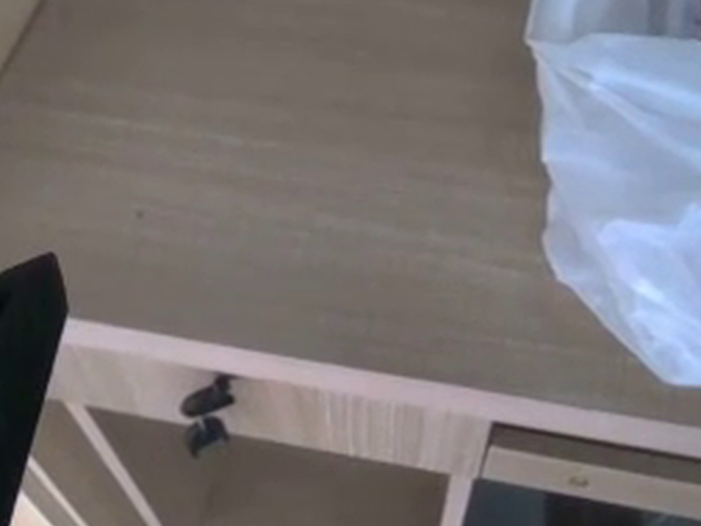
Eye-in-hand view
<question>Between the point at (680, 474) and the point at (677, 56), what's the distance? Report lengths in cm. Number only.</question>
<answer>23.5</answer>
<question>What's the z-distance of the point at (264, 26) from the camera? Report lengths in cm. Number only.</question>
<answer>57.6</answer>
<question>distance from camera to the point at (383, 469)? Report lengths in cm. Number only.</question>
<answer>101.9</answer>
<question>Which is closer to where the photo was taken from, the point at (680, 474) or the point at (677, 56)?</question>
<answer>point at (677, 56)</answer>
<question>Check whether the distance from the camera to the point at (444, 350) is below 31 cm. (yes/no)</question>
<answer>No.</answer>
<question>Range to the point at (635, 333)? Report lengths in cm. Number only.</question>
<answer>40.7</answer>
